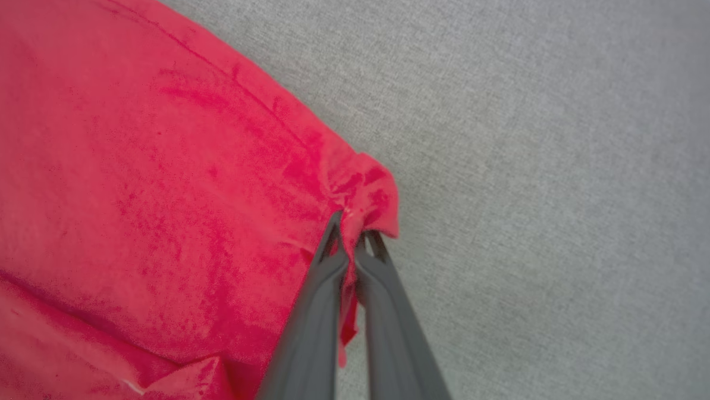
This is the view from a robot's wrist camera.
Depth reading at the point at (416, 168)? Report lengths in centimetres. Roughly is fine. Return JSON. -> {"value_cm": 16}
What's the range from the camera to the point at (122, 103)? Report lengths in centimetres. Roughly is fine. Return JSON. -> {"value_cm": 15}
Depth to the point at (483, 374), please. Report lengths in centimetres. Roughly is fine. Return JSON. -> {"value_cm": 16}
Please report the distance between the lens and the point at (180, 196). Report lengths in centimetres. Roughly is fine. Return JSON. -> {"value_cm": 15}
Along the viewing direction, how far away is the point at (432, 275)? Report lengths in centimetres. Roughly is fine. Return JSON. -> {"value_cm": 16}
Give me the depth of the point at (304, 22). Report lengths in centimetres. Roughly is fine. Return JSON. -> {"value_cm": 16}
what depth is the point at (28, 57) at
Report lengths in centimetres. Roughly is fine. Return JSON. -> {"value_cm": 15}
